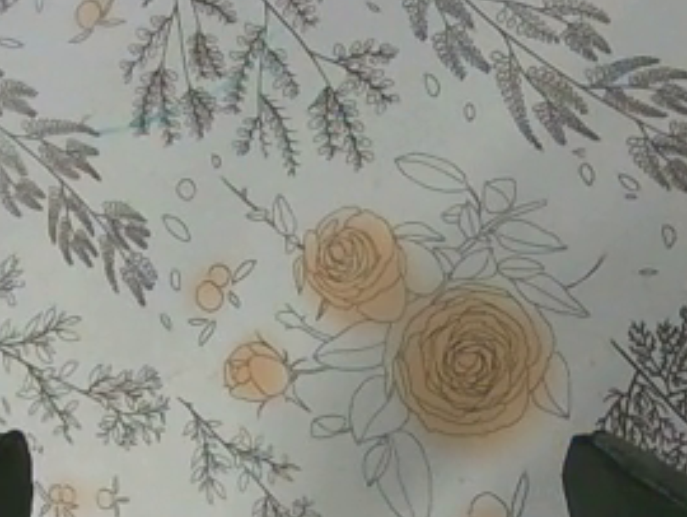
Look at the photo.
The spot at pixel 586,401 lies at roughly 238 millimeters from the camera.
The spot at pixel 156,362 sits 278 millimeters from the camera.
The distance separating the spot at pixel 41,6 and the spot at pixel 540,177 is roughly 169 millimeters.
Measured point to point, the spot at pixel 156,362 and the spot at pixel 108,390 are 17 millimeters apart.
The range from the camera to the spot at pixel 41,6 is 317 millimeters.
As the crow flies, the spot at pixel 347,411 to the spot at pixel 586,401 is 60 millimeters.
